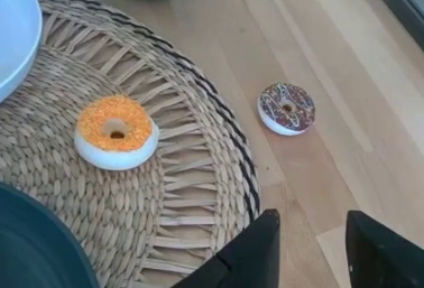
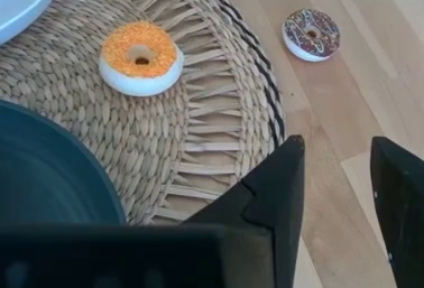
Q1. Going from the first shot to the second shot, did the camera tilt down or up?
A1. down

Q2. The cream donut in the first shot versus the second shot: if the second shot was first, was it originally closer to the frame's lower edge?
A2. no

